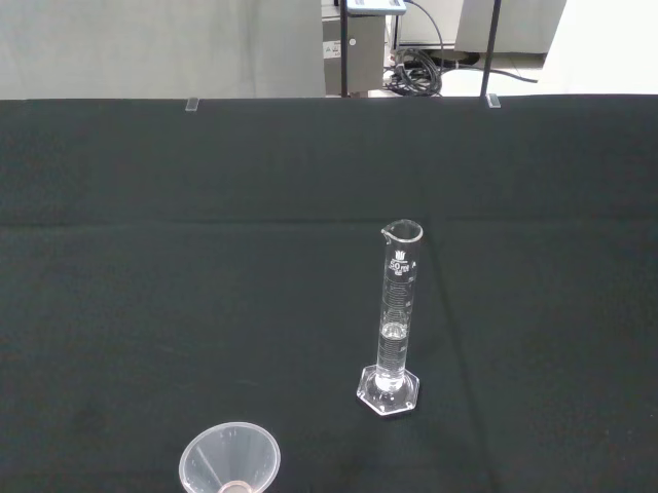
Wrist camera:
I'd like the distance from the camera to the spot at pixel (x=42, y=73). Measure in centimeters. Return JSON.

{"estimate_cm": 201.2}

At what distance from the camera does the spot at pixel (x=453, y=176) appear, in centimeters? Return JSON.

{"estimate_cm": 88.7}

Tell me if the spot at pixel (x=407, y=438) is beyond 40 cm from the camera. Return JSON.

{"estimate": true}

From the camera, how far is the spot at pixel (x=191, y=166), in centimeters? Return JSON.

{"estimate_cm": 90.1}

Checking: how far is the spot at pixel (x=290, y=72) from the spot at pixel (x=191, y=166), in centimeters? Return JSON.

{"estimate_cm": 134.3}

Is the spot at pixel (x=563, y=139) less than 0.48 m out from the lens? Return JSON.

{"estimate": false}

